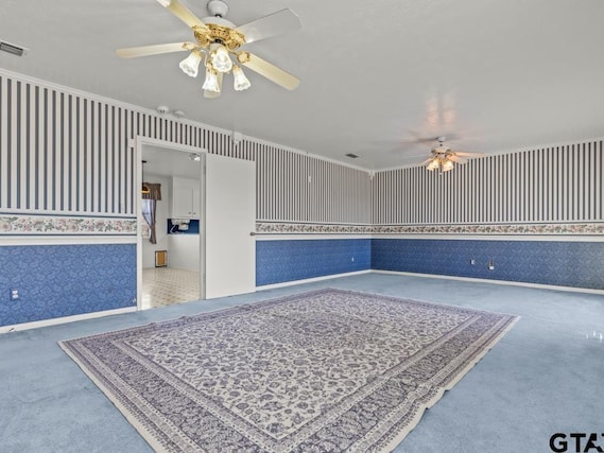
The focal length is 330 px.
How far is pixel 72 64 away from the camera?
341 centimetres

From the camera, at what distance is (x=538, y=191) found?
6.13 metres

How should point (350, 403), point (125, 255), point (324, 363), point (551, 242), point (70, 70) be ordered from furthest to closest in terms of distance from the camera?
point (551, 242)
point (125, 255)
point (70, 70)
point (324, 363)
point (350, 403)

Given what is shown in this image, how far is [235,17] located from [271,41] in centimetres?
40

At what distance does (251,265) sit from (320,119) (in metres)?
2.69

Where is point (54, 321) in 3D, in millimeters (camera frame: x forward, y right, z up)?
(3842, -2804, -1087)

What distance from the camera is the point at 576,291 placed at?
561 cm

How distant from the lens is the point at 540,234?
608 centimetres

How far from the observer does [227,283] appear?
211 inches

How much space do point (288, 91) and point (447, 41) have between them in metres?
1.81

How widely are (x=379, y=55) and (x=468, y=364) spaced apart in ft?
9.27

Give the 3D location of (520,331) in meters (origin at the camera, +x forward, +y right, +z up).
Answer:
(3.39, 2.33, -1.12)

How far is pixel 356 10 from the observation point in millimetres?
2438

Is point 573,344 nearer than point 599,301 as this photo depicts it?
Yes

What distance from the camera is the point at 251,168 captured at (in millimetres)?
5761

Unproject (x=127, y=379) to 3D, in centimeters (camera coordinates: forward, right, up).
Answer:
(238, -123, -109)

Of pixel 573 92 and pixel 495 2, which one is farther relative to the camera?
pixel 573 92

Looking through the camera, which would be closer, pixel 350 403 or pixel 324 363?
pixel 350 403

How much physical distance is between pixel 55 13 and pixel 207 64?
1258 millimetres

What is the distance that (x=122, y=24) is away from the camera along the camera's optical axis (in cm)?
271

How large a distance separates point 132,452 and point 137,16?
293 centimetres

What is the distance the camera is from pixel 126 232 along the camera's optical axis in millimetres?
4413

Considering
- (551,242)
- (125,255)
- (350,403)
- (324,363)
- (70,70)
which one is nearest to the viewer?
(350,403)
